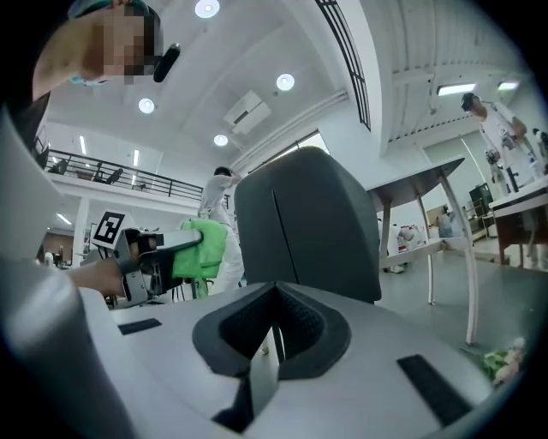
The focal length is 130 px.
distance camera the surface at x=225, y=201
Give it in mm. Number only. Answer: 6036
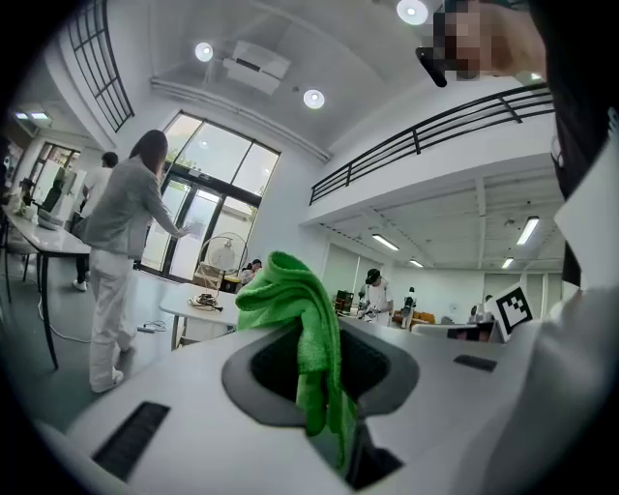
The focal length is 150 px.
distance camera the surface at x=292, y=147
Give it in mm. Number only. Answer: 4205
